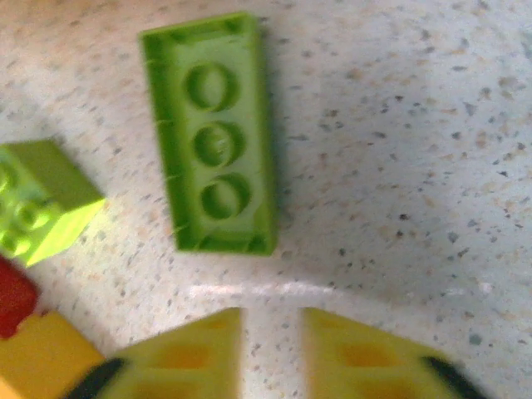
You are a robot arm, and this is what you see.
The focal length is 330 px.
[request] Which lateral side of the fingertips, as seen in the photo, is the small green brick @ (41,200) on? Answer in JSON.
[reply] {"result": "left"}
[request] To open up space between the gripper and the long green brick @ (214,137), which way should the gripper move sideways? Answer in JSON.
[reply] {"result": "right"}
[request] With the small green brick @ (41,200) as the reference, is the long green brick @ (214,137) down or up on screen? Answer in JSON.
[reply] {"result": "up"}
